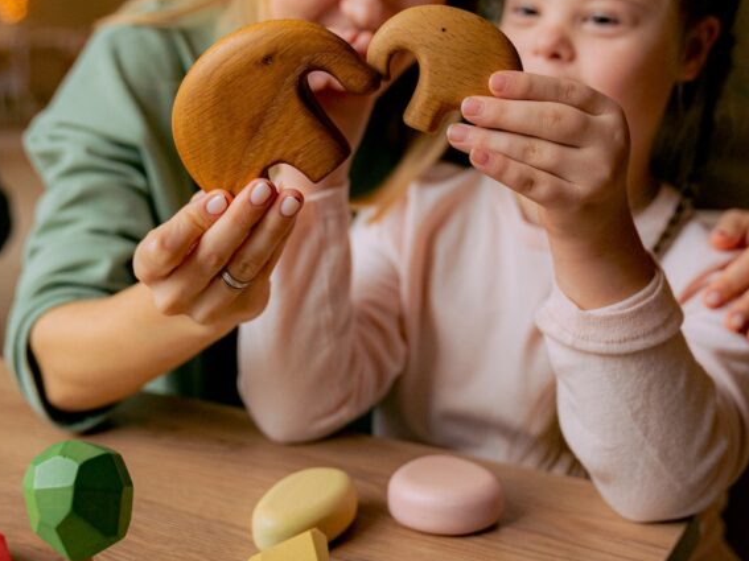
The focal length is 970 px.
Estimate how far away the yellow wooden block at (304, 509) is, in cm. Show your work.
Edges: (252, 510), (357, 510)
Actual span: about 6.3 cm
Span in pixels = 357 - 252 = 105 px
Depth = focal length * actual span / span in pixels = 970 * 6.3 / 105 = 58.2 cm
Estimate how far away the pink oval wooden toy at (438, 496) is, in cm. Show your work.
Edges: (386, 496), (503, 496)
Actual span: about 7.1 cm
Span in pixels = 503 - 386 = 117 px
Depth = focal length * actual span / span in pixels = 970 * 7.1 / 117 = 58.9 cm
